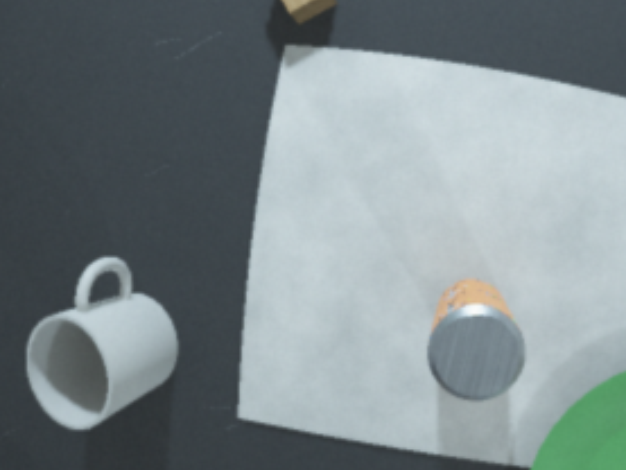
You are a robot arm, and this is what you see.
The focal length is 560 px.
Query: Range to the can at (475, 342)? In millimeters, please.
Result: Its depth is about 274 mm.
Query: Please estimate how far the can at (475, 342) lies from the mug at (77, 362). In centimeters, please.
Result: I'd say 34.6 cm.
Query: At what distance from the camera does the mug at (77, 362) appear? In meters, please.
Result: The camera is 0.452 m from the mug at (77, 362).
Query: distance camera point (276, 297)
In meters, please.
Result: Depth: 0.443 m.
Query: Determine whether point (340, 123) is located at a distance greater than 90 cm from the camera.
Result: no
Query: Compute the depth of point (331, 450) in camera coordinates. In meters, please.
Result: Roughly 0.440 m from the viewpoint.
